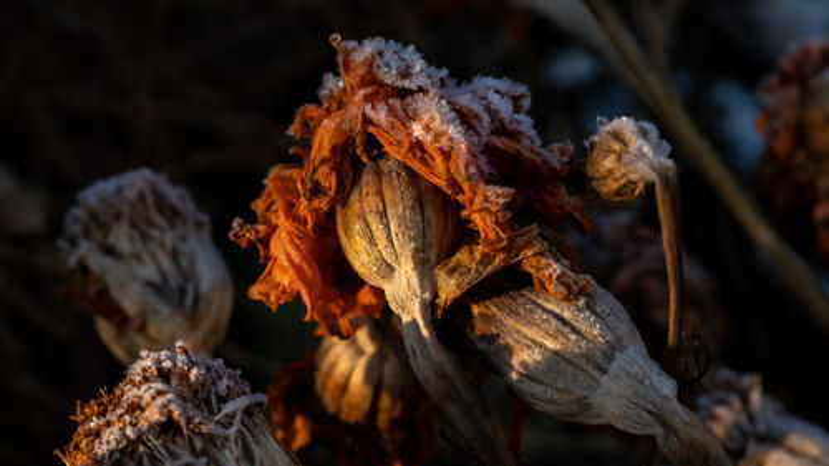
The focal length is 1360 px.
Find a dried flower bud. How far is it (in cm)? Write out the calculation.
Location: (146, 266)
Endpoints: (95, 183), (199, 352)
Apparent size = √((199 − 95)² + (352 − 183)²) = 198 px
True size ≈ 2.4 cm
Distance = focal length × true size ÷ apparent size = 1360 × 2.4 ÷ 198 = 16.5 cm
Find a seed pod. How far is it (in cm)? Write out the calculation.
Location: (176, 418)
Endpoints: (75, 420), (264, 415)
Apparent size = √((264 − 75)² + (420 − 415)²) = 189 px
True size ≈ 1.7 cm
Distance = focal length × true size ÷ apparent size = 1360 × 1.7 ÷ 189 = 12.2 cm
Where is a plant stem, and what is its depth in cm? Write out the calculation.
Location: (672, 259)
Endpoints: (670, 166), (675, 375)
Apparent size = √((675 − 670)² + (375 − 166)²) = 209 px
True size ≈ 1.9 cm
Distance = focal length × true size ÷ apparent size = 1360 × 1.9 ÷ 209 = 12.4 cm
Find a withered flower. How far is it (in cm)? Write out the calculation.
Location: (413, 228)
Endpoints: (367, 42), (486, 460)
Apparent size = √((486 − 367)² + (460 − 42)²) = 435 px
True size ≈ 4.1 cm
Distance = focal length × true size ÷ apparent size = 1360 × 4.1 ÷ 435 = 12.8 cm
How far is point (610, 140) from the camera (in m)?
0.126
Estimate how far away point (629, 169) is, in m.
0.124
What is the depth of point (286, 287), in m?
0.132
